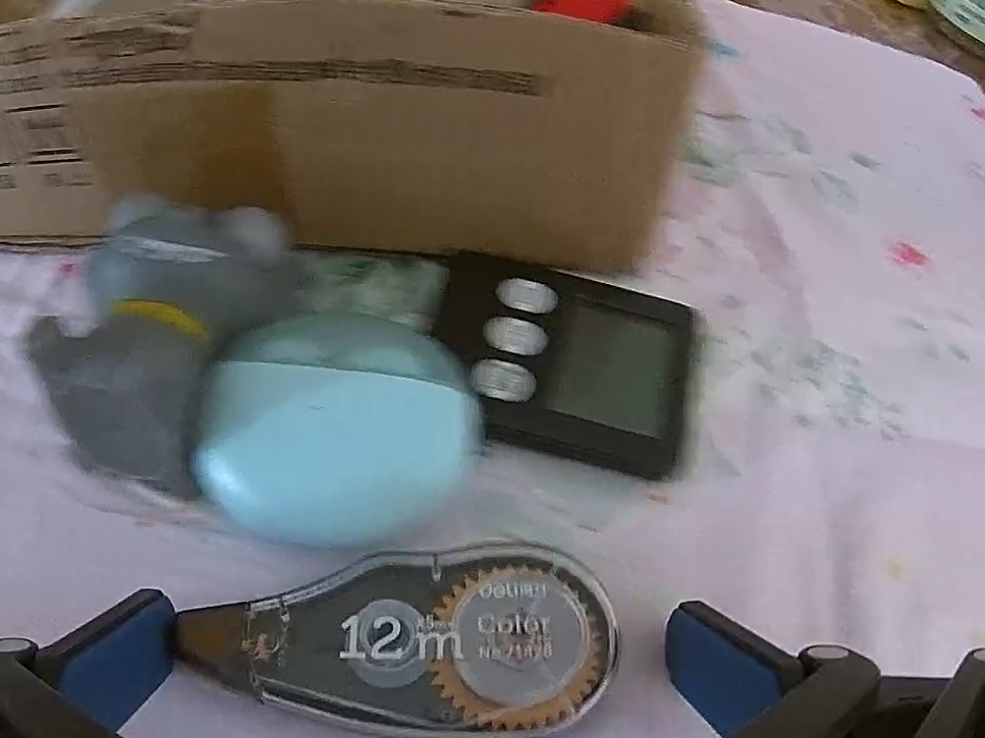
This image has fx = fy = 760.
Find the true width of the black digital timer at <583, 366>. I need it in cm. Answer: 6.5 cm
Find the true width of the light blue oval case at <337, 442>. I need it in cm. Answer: 5.8 cm
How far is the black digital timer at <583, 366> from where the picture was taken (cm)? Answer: 17.9 cm
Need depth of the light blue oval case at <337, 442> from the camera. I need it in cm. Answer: 14.7 cm
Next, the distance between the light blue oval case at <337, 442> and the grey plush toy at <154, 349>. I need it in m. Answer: 0.042 m
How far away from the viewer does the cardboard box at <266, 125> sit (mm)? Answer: 168 mm
